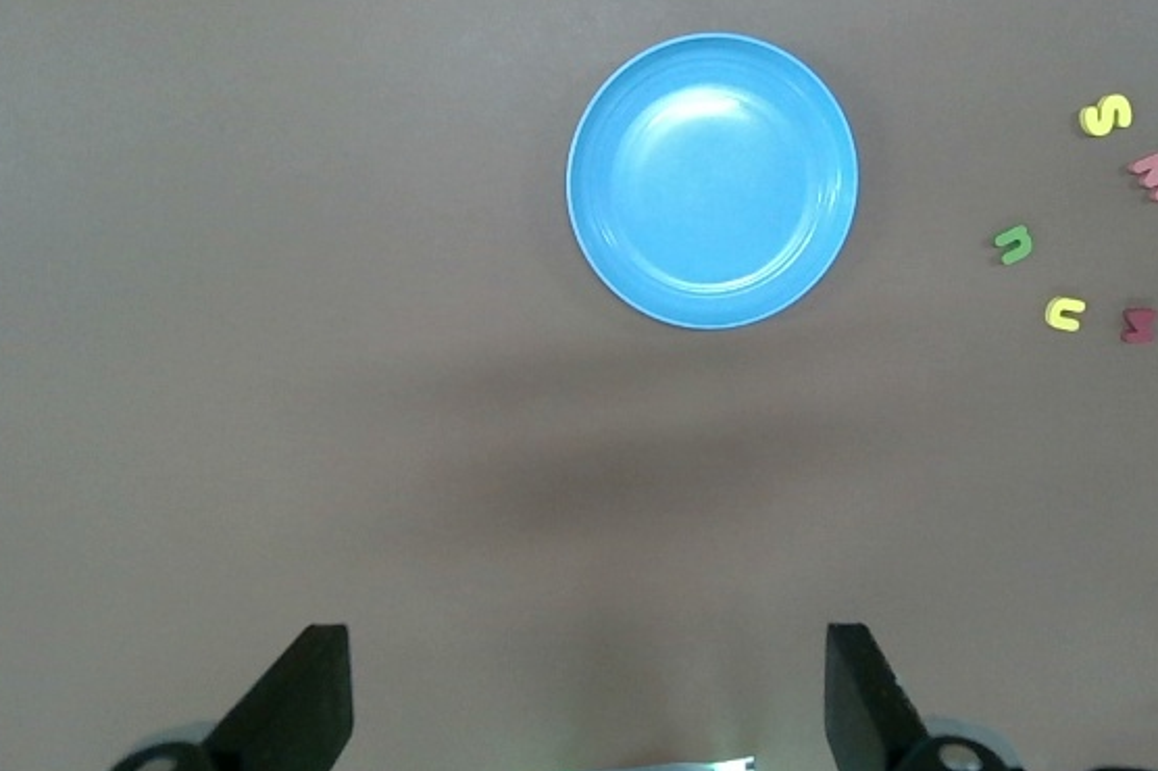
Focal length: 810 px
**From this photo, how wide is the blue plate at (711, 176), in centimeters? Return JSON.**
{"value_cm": 19.6}

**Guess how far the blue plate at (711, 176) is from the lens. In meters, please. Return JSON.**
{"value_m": 0.562}

